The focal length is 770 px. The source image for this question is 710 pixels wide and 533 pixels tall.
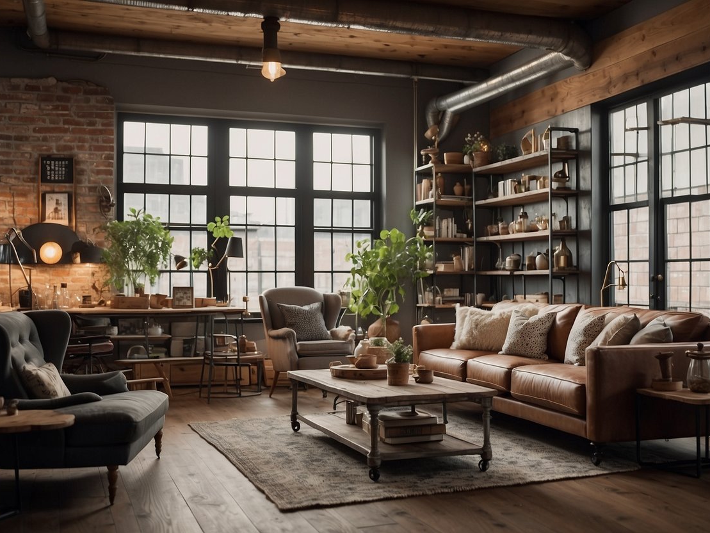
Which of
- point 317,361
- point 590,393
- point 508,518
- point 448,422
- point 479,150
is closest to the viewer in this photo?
point 508,518

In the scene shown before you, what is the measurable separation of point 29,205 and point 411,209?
423cm

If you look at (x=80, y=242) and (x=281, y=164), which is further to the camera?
(x=281, y=164)

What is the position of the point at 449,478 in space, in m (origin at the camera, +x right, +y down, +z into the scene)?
(0.52, 1.16, 4.22)

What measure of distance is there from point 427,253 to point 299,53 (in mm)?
2550

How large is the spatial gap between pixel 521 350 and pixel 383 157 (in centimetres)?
390

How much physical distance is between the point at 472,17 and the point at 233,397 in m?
4.03

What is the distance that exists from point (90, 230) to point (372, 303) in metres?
3.09

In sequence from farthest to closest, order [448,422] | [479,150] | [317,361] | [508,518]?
1. [479,150]
2. [317,361]
3. [448,422]
4. [508,518]

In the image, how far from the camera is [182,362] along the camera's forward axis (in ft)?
24.9

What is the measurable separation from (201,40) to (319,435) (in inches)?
180

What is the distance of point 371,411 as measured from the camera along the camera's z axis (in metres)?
4.18

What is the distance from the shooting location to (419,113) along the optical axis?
928 cm

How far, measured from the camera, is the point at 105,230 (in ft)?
25.0

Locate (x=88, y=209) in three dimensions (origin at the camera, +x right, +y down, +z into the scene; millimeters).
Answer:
(-2755, -593, 7998)

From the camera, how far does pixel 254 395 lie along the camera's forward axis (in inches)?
292

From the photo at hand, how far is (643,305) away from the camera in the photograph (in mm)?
6792

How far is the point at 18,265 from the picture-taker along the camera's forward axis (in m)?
7.67

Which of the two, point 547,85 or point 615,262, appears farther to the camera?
point 547,85

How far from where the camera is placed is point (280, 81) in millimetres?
8700

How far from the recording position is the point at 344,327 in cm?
798

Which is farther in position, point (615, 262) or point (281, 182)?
point (281, 182)

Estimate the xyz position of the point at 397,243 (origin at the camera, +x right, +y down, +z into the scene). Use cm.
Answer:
(48, -26, 868)
